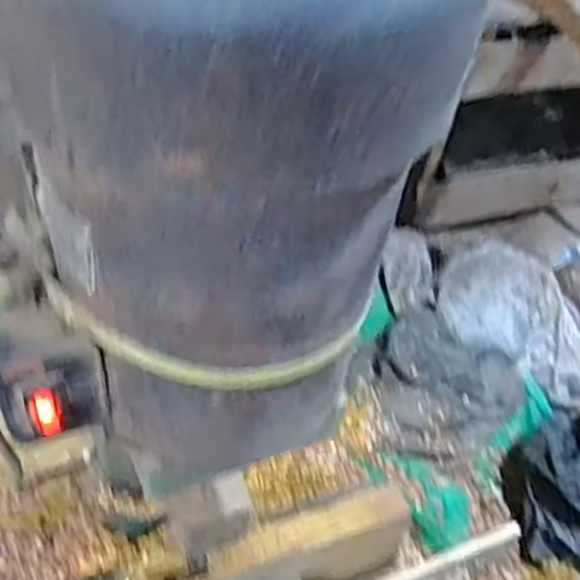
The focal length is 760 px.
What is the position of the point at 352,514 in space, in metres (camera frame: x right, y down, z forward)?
(0.047, 0.174, 0.576)

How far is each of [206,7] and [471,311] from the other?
2.841ft

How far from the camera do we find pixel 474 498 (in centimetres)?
91.7

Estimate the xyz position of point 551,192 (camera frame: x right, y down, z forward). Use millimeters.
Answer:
(405, -147, 1241)

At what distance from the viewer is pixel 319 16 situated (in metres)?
0.159

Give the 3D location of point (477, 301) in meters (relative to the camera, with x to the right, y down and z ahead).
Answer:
(0.236, 0.018, 0.984)

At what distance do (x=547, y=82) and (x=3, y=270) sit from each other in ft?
3.049

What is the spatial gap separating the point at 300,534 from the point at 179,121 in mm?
458

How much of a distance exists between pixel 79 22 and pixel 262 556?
46.9cm

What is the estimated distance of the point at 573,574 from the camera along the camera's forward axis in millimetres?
866

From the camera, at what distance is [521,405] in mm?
1012

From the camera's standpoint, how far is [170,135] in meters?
0.174

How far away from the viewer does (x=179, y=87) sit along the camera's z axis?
0.538 feet

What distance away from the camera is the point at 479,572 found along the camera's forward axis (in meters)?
0.835

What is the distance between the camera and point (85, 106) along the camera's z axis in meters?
0.177

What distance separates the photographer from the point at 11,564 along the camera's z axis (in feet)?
2.255

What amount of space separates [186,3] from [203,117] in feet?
0.080
